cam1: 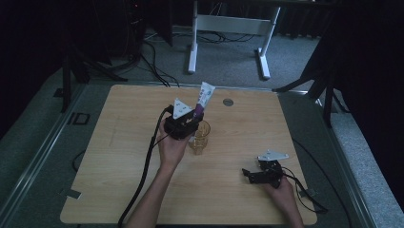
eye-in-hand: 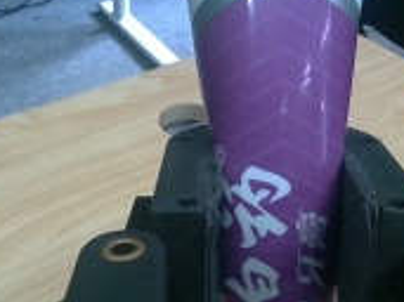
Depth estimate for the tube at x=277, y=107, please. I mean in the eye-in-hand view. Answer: ~8.5 cm.
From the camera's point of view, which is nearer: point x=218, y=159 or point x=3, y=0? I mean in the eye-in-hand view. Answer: Point x=218, y=159.
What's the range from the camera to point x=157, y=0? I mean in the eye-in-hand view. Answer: ~205.1 cm.
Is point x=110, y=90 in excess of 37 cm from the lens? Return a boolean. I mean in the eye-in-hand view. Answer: True
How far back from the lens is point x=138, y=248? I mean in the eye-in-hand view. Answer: ~7.5 cm.
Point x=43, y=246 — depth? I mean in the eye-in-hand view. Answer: ~32.8 cm.
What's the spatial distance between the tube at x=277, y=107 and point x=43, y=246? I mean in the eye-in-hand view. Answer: ~27.6 cm.
